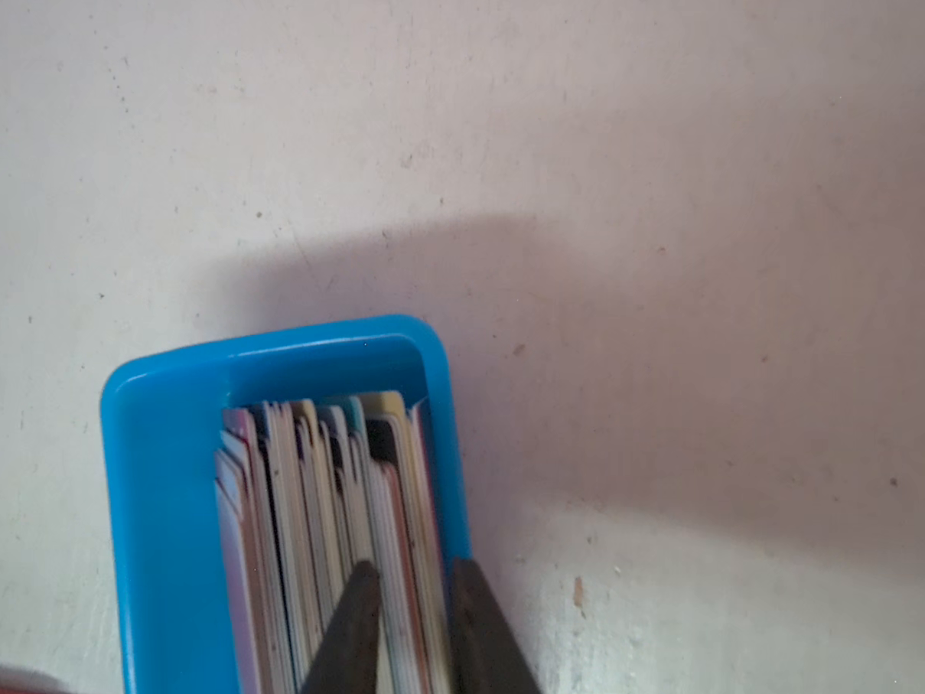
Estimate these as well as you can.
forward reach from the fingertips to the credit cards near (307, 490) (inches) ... 0.8
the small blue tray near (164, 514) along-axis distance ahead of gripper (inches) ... 1.5
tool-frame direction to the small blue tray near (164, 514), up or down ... down
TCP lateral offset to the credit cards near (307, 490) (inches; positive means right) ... -0.8
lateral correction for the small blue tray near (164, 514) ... left
